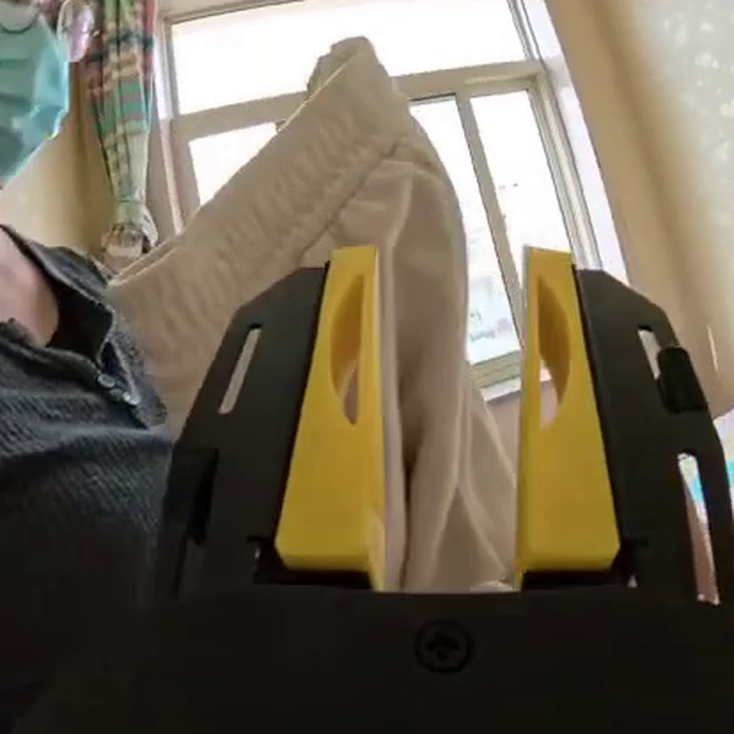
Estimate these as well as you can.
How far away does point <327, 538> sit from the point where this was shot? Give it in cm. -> 6.9 cm.
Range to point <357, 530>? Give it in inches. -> Approximately 2.7 in.
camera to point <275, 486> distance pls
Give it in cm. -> I'd say 7.5 cm.
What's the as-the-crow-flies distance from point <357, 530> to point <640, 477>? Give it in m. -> Roughly 0.042 m.
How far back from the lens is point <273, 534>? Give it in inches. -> The camera is 2.8 in from point <273, 534>.
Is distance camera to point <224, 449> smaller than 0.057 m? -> No.
